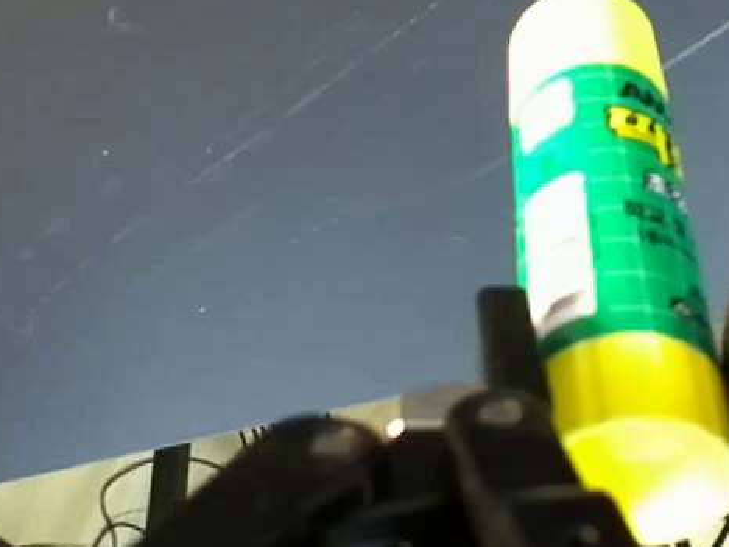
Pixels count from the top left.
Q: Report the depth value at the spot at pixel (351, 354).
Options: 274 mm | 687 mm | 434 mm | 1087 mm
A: 434 mm
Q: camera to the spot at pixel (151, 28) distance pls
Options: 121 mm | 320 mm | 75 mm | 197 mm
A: 320 mm
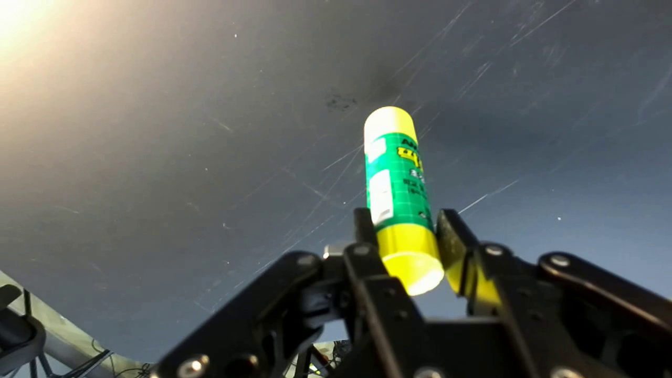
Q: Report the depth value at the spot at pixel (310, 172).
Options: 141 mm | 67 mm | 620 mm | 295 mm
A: 295 mm
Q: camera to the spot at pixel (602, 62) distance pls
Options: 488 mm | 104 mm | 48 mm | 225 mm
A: 225 mm
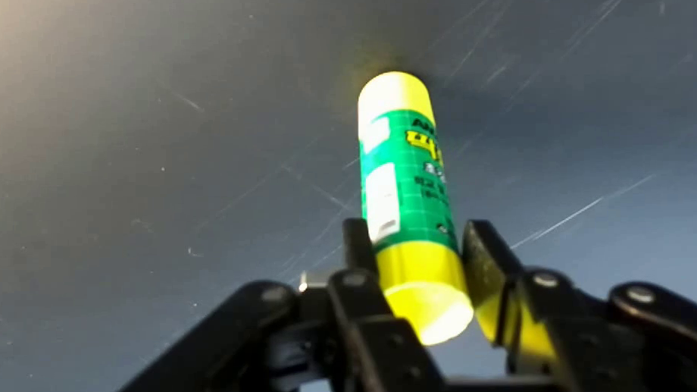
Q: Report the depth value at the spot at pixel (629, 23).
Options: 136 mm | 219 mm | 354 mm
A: 219 mm
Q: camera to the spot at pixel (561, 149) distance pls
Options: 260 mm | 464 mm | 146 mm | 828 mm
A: 260 mm
